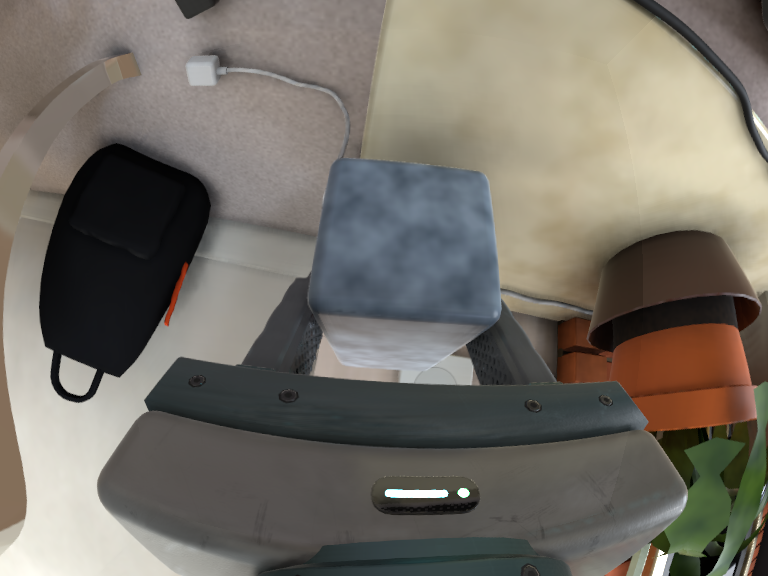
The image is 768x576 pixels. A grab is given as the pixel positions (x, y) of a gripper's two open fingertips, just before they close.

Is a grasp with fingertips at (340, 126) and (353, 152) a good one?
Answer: No

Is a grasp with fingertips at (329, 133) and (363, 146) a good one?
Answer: Yes

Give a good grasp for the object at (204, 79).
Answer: [[242, 75], [243, 50]]

